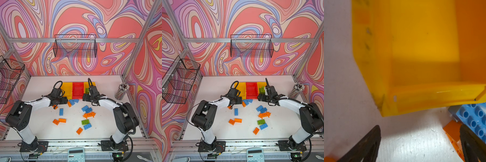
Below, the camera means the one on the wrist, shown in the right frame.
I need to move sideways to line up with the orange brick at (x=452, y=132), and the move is 1.7 inches right.
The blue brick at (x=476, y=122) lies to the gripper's right.
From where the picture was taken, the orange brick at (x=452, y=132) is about 4.6 inches away.
